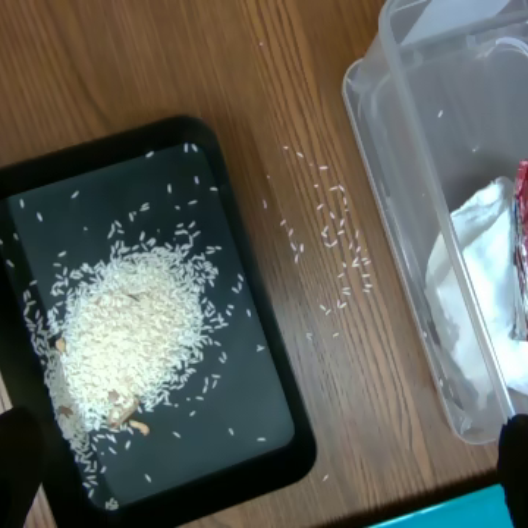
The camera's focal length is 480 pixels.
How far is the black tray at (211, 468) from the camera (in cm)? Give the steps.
True size ~ 19.2 cm
Opposite edges: (2, 374), (263, 289)
Size in pixels = sqrt((263 - 2)**2 + (374 - 289)**2) = 274 px
Depth = focal length * true size / size in pixels = 480 * 19.2 / 274 = 33.6 cm
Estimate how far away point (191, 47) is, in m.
0.363
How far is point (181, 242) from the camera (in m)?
0.361
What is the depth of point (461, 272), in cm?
29.1
